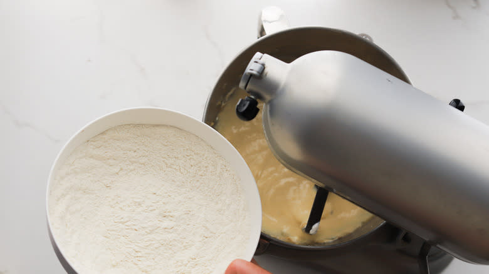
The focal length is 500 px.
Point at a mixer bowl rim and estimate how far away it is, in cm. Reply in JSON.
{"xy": [290, 33], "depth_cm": 53.3}
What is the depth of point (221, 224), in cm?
45.4
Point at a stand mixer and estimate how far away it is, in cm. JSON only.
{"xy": [377, 144], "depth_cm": 39.9}
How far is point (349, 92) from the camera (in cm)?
40.3
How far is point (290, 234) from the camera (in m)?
0.557
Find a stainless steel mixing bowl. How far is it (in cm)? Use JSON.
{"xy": [288, 53], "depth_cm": 57.3}
